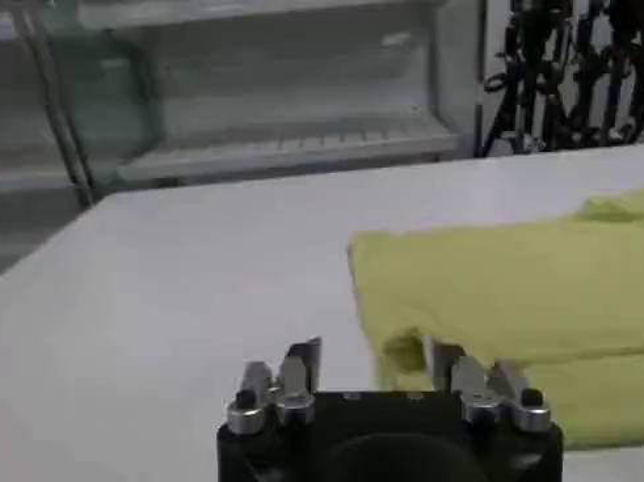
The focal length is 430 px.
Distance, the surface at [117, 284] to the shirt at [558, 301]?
42.5 cm.
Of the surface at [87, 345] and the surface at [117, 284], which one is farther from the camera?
The surface at [117, 284].
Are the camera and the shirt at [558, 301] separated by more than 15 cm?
Yes.
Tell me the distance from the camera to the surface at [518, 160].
69.0 cm.
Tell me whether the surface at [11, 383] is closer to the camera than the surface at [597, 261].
Yes.
